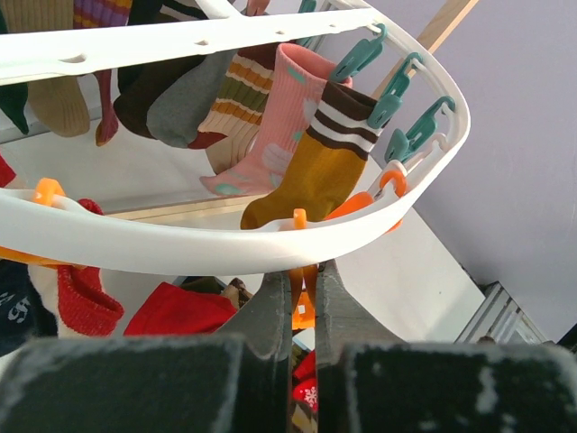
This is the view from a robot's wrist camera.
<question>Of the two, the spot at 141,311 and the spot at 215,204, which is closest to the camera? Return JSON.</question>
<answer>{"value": "spot at 141,311"}</answer>
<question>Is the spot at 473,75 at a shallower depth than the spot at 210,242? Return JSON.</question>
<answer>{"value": false}</answer>
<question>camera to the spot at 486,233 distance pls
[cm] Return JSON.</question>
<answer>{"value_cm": 83.7}</answer>
